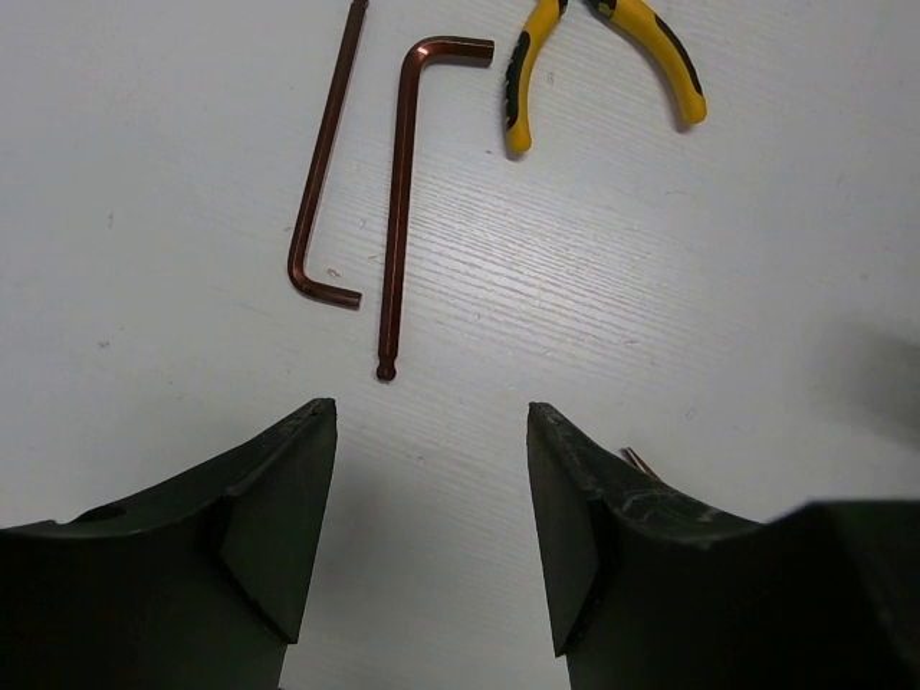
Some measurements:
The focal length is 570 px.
For the fingertips to be even with the copper-brown L-shaped hex key seen at [467, 51], the arm must advance 21.6 cm.
To grasp the copper-brown L-shaped hex key seen at [467, 51], the jaws have to slide right.
